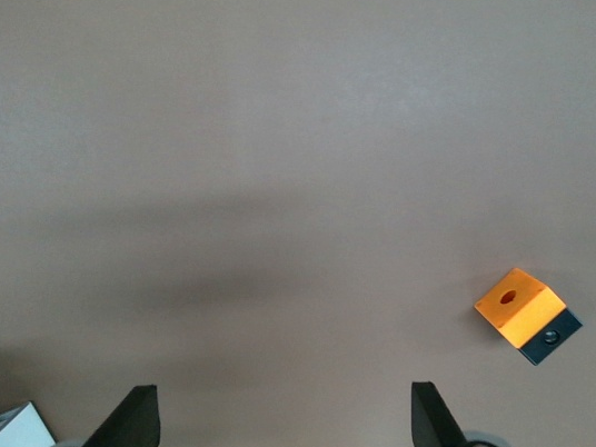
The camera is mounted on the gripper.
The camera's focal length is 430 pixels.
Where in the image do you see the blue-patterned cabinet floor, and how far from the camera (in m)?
I can't tell, because I don't see any blue-patterned cabinet floor.

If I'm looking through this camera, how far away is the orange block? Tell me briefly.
The orange block has a depth from the camera of 0.458 m.

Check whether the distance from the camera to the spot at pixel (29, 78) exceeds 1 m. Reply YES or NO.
NO

